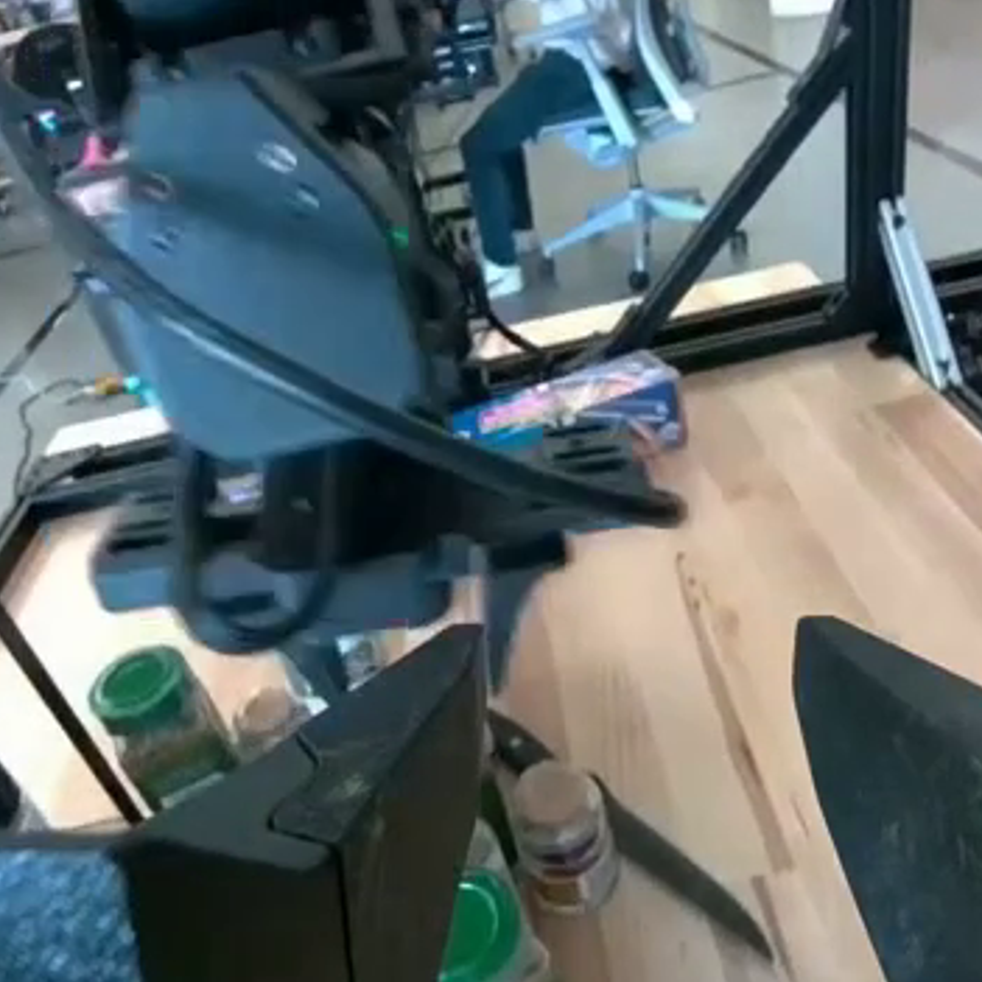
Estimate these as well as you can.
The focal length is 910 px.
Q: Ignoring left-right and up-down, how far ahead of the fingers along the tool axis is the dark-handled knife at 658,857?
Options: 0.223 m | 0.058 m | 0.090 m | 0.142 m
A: 0.223 m
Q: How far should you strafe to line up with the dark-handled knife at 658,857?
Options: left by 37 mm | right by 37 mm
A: right by 37 mm
